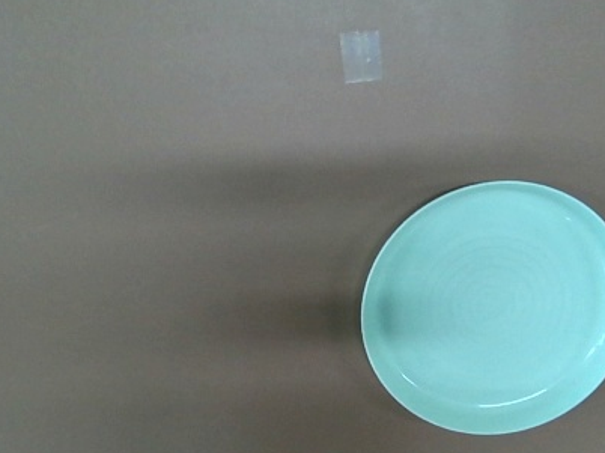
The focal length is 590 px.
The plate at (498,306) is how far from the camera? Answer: 16.0 inches
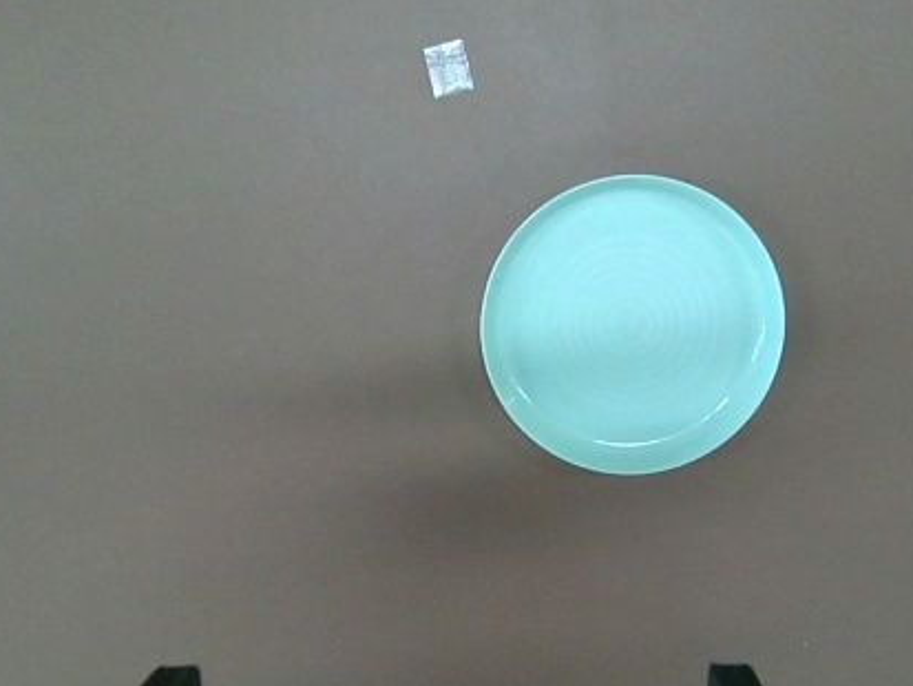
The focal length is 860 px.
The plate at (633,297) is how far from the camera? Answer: 20.8 inches
